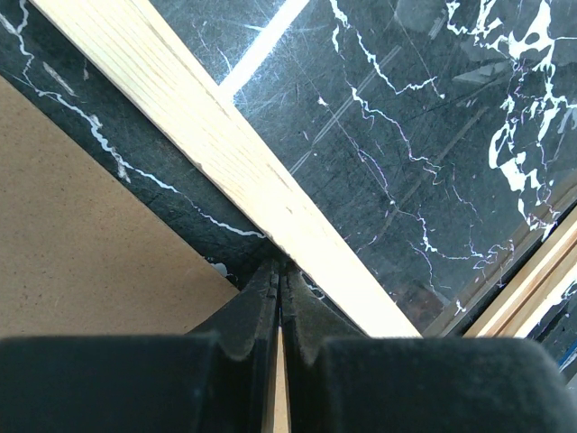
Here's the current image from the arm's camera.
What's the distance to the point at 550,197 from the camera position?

Close to 23.7 centimeters.

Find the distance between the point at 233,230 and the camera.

Depth: 13.5 centimeters.

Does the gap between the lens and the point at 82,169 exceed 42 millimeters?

yes

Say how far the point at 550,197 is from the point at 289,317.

~22.0 centimeters

